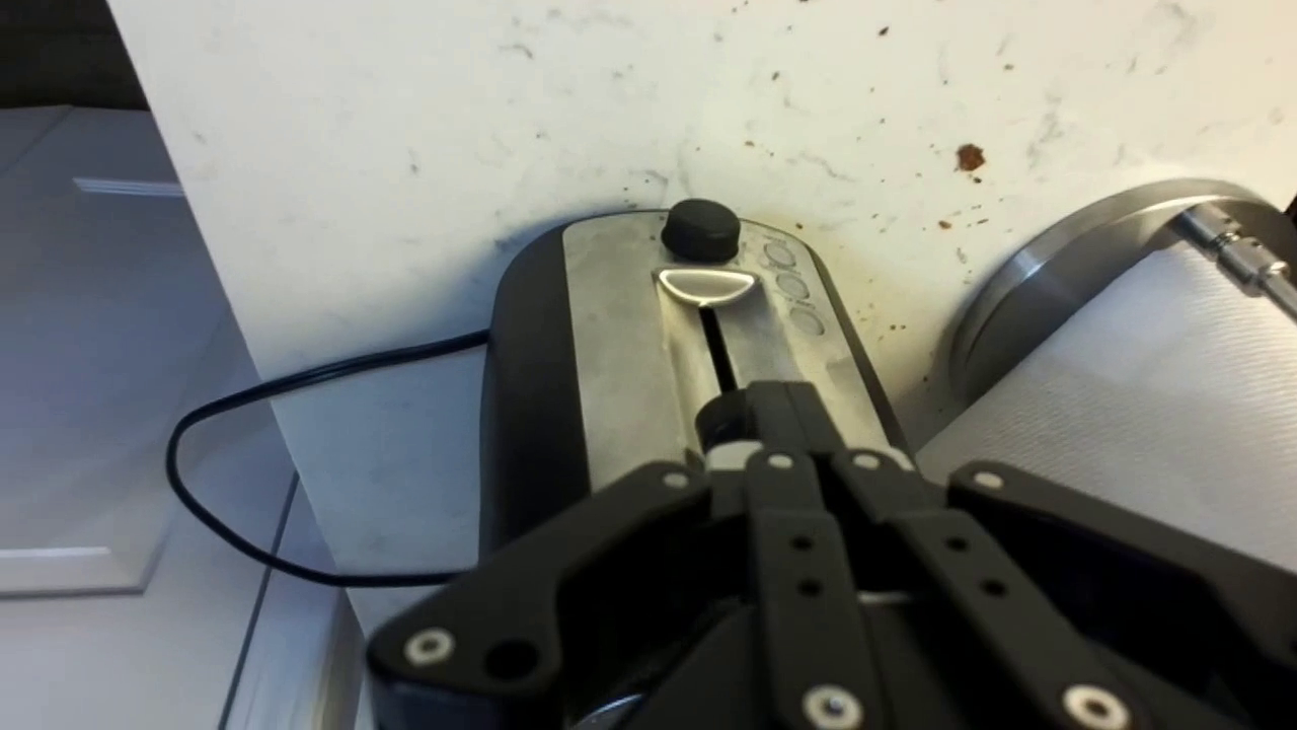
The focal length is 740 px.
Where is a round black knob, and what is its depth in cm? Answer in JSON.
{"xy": [700, 231], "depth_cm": 26.3}
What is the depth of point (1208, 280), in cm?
31.5
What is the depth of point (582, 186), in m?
0.30
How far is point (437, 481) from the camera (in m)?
0.41
